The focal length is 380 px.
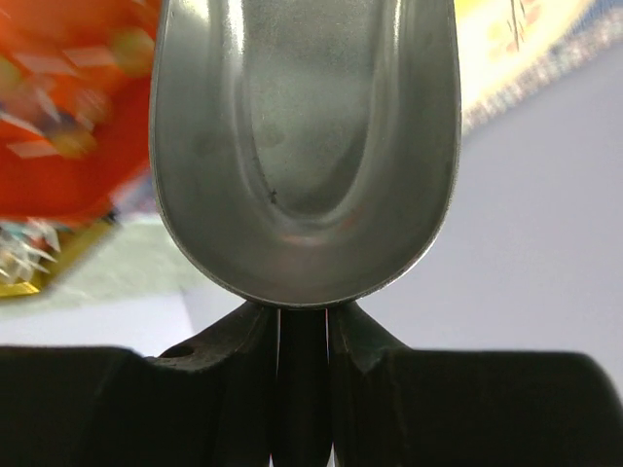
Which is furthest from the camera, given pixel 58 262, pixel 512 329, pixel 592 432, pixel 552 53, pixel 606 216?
pixel 512 329

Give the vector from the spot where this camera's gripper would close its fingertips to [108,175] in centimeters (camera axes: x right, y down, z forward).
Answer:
(-11.8, -5.1, 7.3)

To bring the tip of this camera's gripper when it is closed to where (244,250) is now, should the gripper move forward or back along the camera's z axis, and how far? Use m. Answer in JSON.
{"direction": "back", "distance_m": 0.037}

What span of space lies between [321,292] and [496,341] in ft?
1.47

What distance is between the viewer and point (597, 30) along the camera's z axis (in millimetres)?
372

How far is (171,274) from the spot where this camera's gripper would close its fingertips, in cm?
58.0

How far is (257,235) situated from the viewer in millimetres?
117

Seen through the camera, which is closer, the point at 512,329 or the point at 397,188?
the point at 397,188

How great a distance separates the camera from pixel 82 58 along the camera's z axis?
190mm

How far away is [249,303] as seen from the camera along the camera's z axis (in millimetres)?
106

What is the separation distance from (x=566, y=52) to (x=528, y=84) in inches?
1.87

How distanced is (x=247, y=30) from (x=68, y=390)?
108 millimetres

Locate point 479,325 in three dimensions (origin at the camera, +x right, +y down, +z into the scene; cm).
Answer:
(20.6, 12.1, 48.9)

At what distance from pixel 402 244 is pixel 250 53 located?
0.240 ft

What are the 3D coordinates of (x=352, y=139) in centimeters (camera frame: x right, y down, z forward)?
(1.1, -3.0, 12.3)

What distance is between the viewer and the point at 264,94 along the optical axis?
12.0 centimetres

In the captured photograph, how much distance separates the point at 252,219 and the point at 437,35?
74 millimetres

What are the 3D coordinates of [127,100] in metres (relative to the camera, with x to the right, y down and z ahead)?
(-0.108, -0.074, 0.213)

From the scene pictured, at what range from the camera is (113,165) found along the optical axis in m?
0.22

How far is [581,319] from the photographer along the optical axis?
424mm

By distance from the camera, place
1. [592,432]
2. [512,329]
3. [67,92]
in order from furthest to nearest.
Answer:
[512,329]
[67,92]
[592,432]

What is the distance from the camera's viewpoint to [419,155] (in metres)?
0.11

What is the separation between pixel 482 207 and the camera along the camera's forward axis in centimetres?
49.2

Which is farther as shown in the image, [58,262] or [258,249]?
[58,262]

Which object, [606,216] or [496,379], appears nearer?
[496,379]

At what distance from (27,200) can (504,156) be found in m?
0.48

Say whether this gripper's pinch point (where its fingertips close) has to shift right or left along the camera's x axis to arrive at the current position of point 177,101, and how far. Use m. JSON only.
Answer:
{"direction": "left", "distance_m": 0.034}
